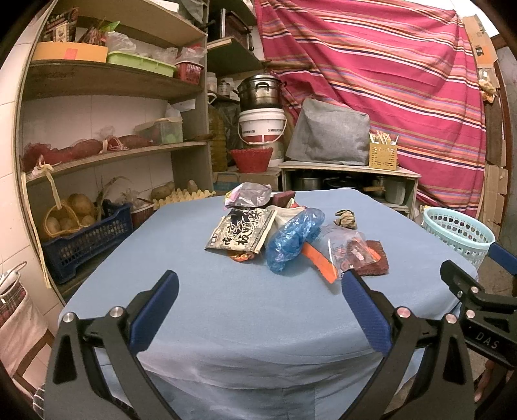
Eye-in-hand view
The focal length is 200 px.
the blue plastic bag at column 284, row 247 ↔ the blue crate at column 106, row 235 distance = 0.54 metres.
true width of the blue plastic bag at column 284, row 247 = 0.04 metres.
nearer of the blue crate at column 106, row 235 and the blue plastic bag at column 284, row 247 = The blue plastic bag.
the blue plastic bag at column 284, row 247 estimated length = 0.11 metres.
